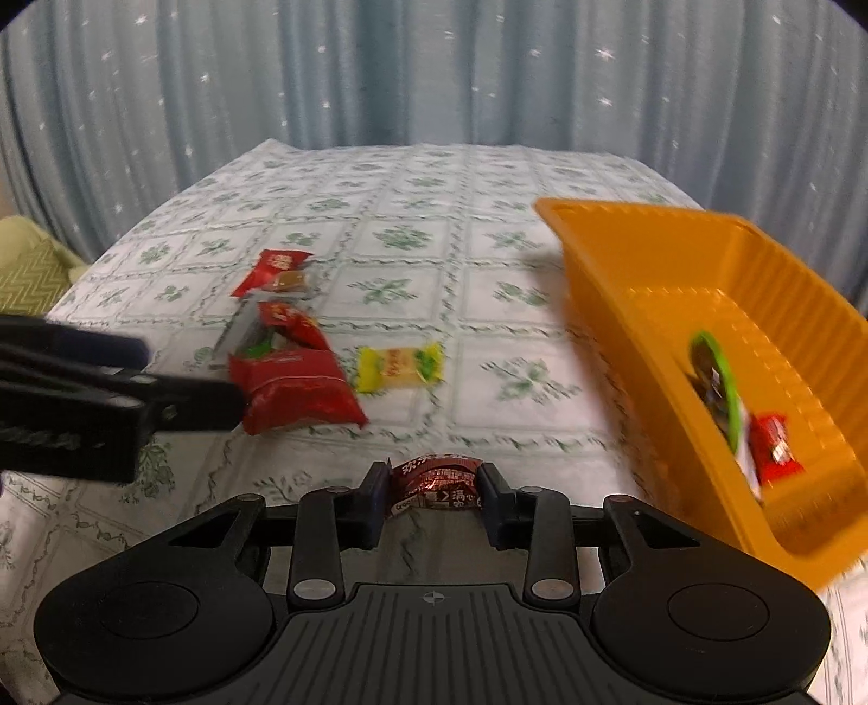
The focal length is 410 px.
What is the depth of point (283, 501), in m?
0.168
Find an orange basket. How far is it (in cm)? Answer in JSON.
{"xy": [624, 209], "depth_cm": 25.7}
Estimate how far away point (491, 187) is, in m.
0.457
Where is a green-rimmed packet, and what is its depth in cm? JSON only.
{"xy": [716, 380], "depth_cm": 16.9}
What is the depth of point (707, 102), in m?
0.575
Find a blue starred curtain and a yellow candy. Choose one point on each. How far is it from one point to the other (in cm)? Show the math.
Blue starred curtain: pixel (434, 71), depth ≈ 59.2 cm
Yellow candy: pixel (399, 366), depth ≈ 22.0 cm
Offset across the image ≈ 55.3 cm
Depth offset = 59.2 - 22.0 = 37.2 cm
Distance = √(offset across the image² + depth offset²) = √(55.3² + 37.2²) = 66.6 cm
